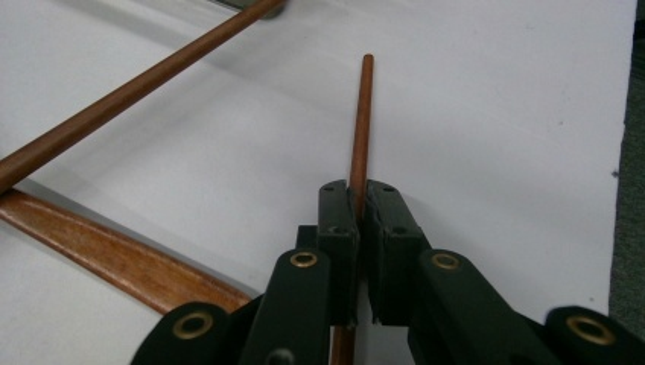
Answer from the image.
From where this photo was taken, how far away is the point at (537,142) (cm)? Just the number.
13.0
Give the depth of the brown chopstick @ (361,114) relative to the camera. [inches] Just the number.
5.1
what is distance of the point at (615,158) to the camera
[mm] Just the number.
129
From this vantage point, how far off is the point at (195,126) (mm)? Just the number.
125
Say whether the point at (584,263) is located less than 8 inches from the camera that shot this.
yep
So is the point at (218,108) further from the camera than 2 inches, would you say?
yep
